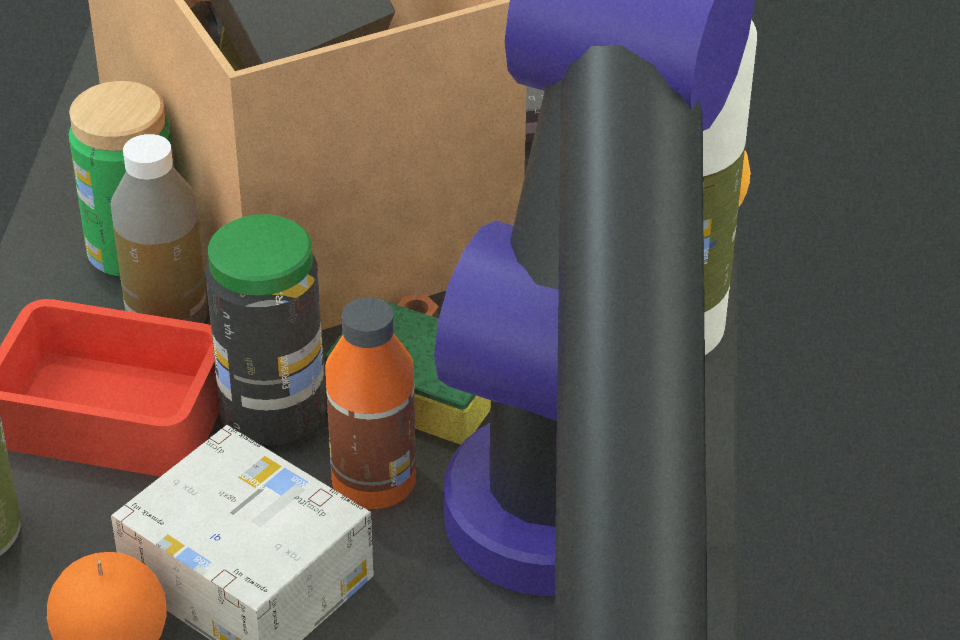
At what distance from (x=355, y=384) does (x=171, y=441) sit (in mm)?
137

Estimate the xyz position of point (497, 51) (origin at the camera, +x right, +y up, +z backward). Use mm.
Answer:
(11, 170, -1346)

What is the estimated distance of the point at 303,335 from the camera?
1.289 meters

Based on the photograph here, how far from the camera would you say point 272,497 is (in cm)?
123.2

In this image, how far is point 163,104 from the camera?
4.616ft

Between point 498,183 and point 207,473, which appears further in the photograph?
point 498,183

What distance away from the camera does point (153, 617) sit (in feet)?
3.887

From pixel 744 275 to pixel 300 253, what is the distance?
142.4 cm

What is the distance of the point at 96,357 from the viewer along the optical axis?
139.6 centimetres

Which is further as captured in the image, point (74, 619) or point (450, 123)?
point (450, 123)

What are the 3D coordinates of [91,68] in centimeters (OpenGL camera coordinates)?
(-30.1, 19.5, -165.1)

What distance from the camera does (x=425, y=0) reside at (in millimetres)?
1478

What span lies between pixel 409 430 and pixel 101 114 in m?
0.310

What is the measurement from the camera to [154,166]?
1337mm

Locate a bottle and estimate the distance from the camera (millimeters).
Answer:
[371, 408], 1247 millimeters

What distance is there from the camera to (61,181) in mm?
1544

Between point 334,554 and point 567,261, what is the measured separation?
0.239 m

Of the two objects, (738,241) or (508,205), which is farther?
(738,241)
